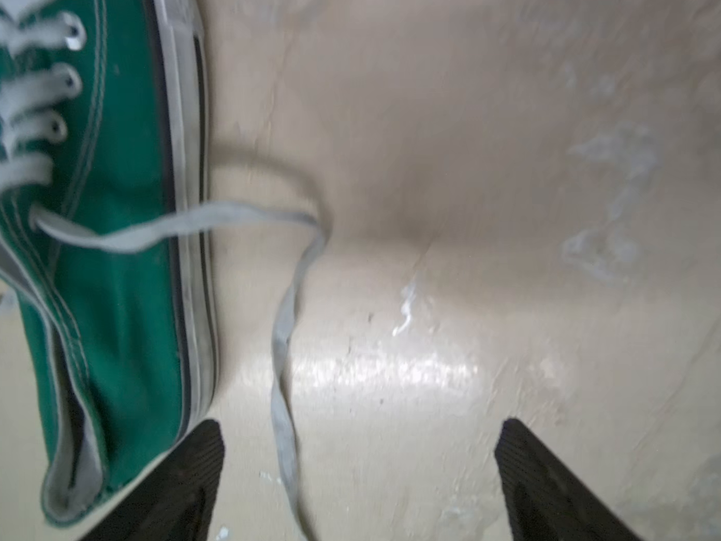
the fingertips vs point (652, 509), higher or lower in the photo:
higher
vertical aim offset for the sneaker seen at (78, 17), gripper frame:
up by 0.10 m
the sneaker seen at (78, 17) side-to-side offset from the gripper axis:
left by 0.10 m
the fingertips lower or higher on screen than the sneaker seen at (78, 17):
lower
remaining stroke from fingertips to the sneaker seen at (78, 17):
0.09 m
